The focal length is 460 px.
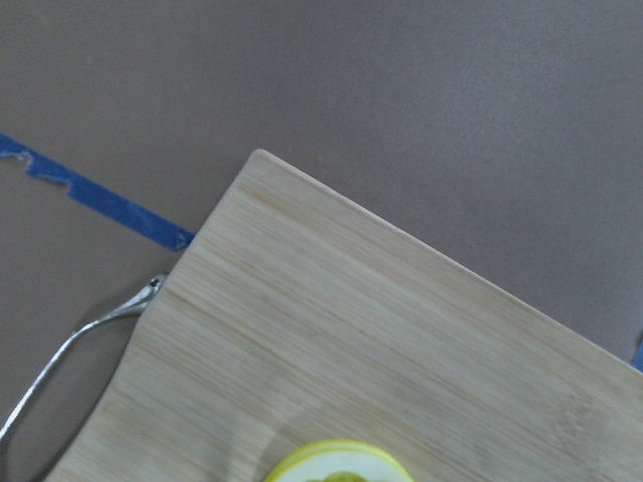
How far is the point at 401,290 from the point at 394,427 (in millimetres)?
50

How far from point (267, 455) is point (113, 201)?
0.116 metres

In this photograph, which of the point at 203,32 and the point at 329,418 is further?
the point at 203,32

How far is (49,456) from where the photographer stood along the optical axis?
6.65 inches

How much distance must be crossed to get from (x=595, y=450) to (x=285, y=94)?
188mm

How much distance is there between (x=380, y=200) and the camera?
0.651 ft

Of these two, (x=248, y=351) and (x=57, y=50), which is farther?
(x=57, y=50)

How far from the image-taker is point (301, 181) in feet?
0.600

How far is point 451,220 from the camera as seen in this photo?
200 millimetres

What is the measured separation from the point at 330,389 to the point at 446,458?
49 mm

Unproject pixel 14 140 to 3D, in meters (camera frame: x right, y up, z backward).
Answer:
(-0.126, 0.041, -0.190)

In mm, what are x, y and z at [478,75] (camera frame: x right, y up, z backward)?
(72, 76, -214)

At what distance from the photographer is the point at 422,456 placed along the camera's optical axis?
168mm

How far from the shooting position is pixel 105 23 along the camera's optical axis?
0.203 m

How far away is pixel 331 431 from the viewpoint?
16.6cm

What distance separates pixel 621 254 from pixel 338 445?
0.485ft

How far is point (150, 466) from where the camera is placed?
0.160 m

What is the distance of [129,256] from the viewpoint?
185 millimetres

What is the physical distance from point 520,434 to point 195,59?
201 millimetres

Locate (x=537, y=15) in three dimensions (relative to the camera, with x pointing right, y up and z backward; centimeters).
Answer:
(10.3, 10.8, -22.3)

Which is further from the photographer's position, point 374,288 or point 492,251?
point 492,251
